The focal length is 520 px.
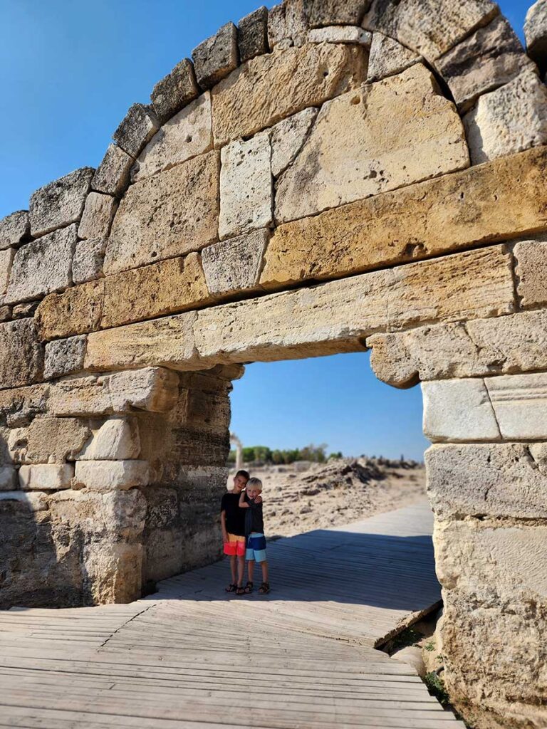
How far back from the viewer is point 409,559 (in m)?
5.24

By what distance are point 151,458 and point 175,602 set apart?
1148 mm

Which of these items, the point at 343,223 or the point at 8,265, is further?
the point at 8,265

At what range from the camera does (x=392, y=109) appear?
3.42m

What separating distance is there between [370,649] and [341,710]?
0.71m

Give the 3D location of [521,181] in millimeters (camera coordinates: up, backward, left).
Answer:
(1010, -2842, -1363)

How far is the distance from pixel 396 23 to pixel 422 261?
169 centimetres

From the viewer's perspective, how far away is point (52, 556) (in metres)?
4.24

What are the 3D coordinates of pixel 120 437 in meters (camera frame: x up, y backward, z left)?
(-0.58, -4.12, 1.22)

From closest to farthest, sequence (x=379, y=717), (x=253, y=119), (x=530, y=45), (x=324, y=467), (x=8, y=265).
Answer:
(x=379, y=717)
(x=530, y=45)
(x=253, y=119)
(x=8, y=265)
(x=324, y=467)

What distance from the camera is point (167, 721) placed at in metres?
2.22

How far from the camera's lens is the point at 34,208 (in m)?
5.26

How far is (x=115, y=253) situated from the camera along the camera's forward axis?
457cm

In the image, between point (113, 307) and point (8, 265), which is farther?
point (8, 265)

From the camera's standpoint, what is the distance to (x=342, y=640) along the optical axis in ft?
10.1

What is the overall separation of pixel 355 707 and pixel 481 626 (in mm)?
748

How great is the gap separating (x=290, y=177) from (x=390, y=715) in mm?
3272

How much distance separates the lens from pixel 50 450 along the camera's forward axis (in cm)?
448

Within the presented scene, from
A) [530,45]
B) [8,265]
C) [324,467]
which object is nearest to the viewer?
[530,45]

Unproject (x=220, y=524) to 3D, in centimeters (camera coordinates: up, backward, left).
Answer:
(-160, -517, 53)

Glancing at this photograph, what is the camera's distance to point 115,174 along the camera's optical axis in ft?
15.5

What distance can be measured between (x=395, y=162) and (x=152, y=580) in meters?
3.68

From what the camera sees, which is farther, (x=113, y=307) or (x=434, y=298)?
(x=113, y=307)
